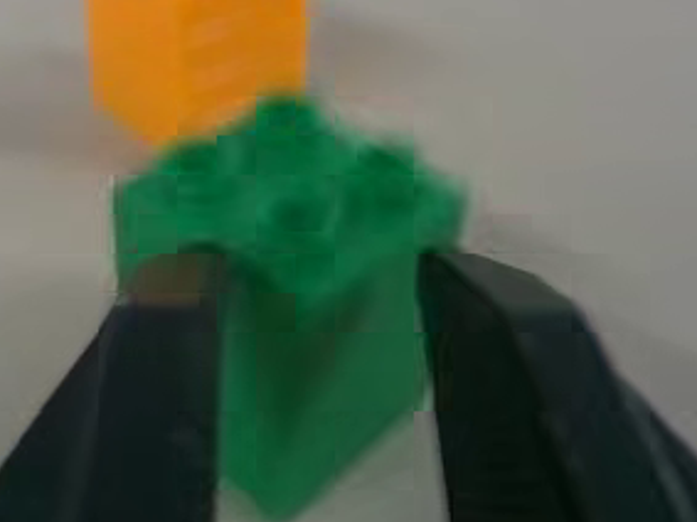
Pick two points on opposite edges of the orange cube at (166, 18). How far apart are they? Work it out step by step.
Physical size ≈ 4.3 cm
Edges: (88, 25), (306, 8)
Size in the image = √((306 - 88)² + (25 - 8)²) = 219 px
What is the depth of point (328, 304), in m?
0.106
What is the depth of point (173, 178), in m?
0.120
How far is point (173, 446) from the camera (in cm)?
6.6
